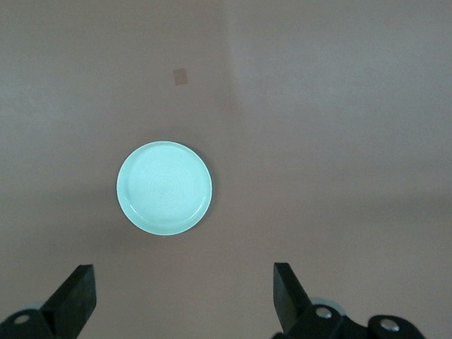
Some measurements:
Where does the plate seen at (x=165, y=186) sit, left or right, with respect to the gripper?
I'm going with left.

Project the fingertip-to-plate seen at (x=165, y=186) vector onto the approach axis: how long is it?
About 433 mm along the axis.

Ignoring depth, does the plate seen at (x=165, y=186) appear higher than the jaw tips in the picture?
Yes.

